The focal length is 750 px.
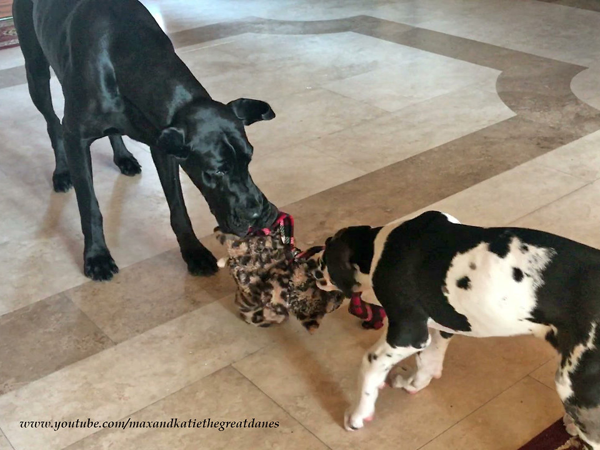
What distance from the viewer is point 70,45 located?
8.80 ft

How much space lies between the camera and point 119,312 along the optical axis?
2657 mm

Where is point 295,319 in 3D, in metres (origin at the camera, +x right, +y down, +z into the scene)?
(-0.02, 0.32, 2.53)

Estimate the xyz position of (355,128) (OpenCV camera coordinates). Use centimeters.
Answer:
(31, -53, 412)

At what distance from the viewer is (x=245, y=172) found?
2.32 meters

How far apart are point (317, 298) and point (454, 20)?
451cm

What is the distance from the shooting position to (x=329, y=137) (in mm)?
4032

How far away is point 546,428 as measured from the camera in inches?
77.7

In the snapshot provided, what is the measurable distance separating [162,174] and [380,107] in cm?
190

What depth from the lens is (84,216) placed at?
2887 millimetres

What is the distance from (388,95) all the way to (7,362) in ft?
9.41

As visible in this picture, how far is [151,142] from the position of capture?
2521 millimetres

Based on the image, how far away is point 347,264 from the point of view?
2.05 metres

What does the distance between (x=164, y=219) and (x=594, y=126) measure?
7.56 feet

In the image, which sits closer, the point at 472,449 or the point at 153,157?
the point at 472,449

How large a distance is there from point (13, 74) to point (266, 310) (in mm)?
4009

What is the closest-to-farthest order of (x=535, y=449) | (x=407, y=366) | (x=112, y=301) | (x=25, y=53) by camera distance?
(x=535, y=449), (x=407, y=366), (x=112, y=301), (x=25, y=53)

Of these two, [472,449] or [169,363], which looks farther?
[169,363]

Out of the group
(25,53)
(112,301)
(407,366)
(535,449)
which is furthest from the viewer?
(25,53)

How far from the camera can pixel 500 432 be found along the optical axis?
1985 mm

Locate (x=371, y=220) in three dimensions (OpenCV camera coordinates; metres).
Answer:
(0.30, -0.02, 3.10)

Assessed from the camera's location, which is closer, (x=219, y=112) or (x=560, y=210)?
(x=219, y=112)

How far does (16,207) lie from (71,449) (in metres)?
1.76
